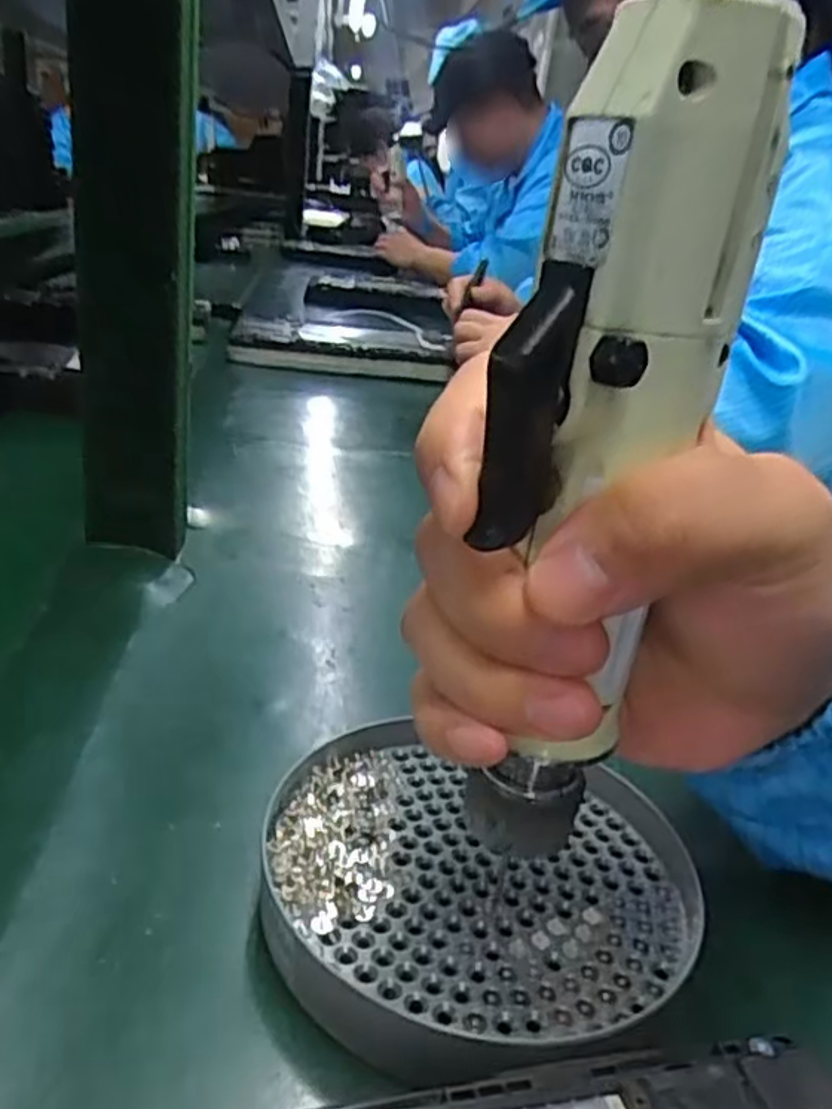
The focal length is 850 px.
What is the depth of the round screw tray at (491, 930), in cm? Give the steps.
Opposite edges: (258, 901), (704, 901)
Actual span ~ 12.1 cm
Span in pixels = 704 - 258 = 446 px
Distance = focal length * actual span / span in pixels = 850 * 12.1 / 446 = 23.1 cm
